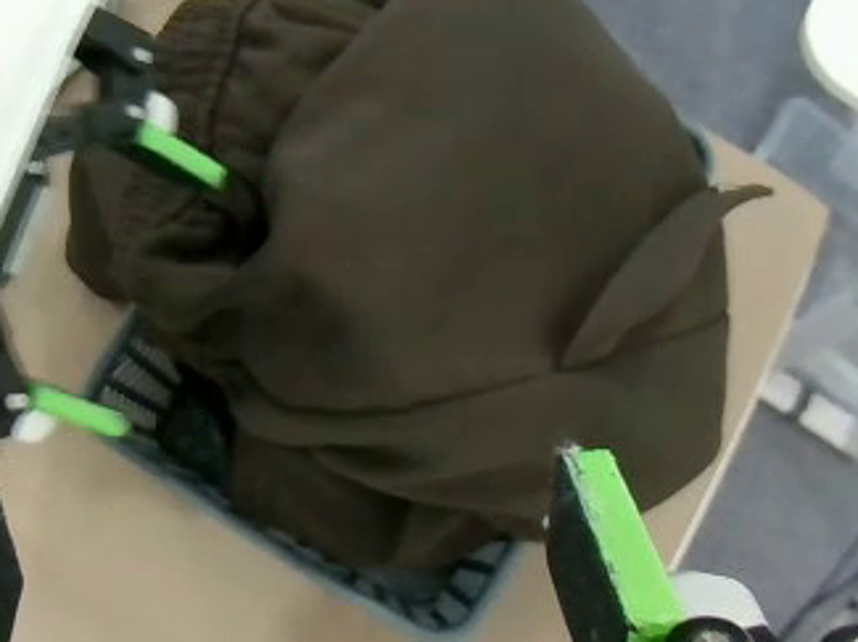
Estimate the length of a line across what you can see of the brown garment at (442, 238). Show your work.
Actual size ≈ 23.2 cm
Edges: (225, 387), (656, 92)
Size in pixels = √((656 - 225)² + (387 - 92)²) = 522 px
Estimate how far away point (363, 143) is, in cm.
36.3
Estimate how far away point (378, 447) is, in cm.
39.3
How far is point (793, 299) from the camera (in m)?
0.591
